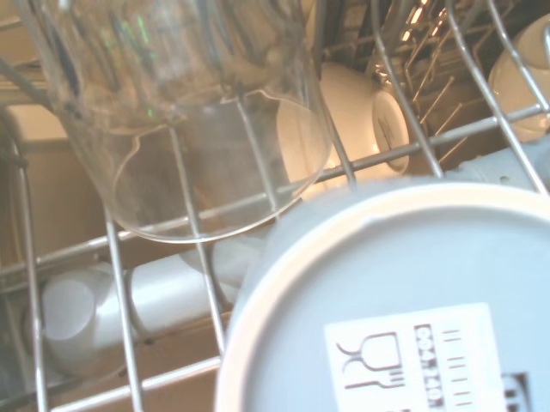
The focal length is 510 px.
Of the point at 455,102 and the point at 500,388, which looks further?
the point at 455,102

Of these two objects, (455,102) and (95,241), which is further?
(455,102)

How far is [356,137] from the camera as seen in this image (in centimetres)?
45.2

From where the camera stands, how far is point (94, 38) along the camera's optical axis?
5.23 inches

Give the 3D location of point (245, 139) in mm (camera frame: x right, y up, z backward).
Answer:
(-11, 21, -156)

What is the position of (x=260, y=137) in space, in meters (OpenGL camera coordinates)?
(-0.007, 0.022, -0.157)

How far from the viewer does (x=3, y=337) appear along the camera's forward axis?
0.657 ft

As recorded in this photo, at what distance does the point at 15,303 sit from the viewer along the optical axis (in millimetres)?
203

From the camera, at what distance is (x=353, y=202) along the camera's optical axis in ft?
0.251

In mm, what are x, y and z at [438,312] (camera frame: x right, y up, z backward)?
(24, -16, -80)

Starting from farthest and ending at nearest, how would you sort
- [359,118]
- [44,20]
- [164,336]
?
1. [359,118]
2. [164,336]
3. [44,20]

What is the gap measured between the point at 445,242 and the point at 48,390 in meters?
0.172

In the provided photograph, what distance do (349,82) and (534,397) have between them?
1.368ft

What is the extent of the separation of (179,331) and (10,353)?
65 mm

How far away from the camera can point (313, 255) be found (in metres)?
0.076

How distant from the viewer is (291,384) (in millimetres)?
79

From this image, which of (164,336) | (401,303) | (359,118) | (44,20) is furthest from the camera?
(359,118)

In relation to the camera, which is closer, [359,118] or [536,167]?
[536,167]

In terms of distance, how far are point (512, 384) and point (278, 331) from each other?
0.121ft

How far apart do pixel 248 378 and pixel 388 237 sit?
0.098 ft

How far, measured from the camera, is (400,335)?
8.0 centimetres

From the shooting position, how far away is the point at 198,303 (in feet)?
0.639

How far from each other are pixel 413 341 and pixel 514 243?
21 mm
